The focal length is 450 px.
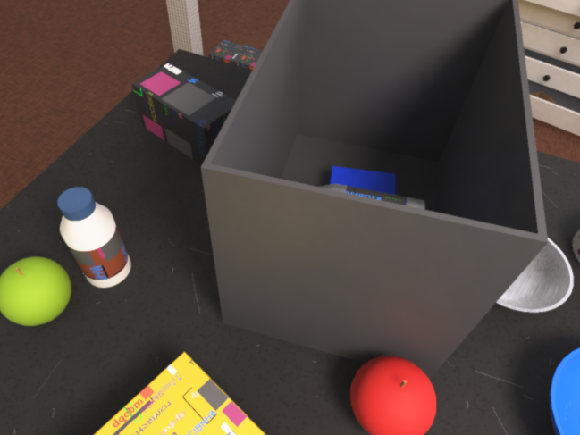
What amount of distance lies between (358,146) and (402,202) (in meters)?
0.246

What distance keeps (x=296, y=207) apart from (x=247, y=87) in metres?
0.107

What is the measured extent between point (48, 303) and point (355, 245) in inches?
11.54

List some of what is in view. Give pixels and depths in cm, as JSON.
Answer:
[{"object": "bottle", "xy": [93, 238], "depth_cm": 40.2}, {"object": "box", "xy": [181, 110], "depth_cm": 54.1}]

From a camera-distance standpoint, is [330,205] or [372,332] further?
[372,332]

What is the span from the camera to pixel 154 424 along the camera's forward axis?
328 mm

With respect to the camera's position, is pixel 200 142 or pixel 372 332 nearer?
pixel 372 332

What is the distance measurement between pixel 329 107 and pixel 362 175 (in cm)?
10.4

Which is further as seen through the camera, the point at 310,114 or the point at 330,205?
the point at 310,114

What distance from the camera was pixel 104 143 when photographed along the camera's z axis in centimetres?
60.1

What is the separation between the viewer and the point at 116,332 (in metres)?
0.433

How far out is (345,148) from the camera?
0.612 meters

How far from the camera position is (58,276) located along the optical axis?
414mm

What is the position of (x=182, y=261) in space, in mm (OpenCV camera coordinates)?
(-119, 48, 489)

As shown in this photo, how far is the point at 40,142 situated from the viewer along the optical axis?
1878 millimetres

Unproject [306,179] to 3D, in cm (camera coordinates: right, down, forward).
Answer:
(2.1, -4.8, 57.2)

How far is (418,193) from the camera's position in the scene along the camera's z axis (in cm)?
56.7

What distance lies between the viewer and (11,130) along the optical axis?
1.916 meters
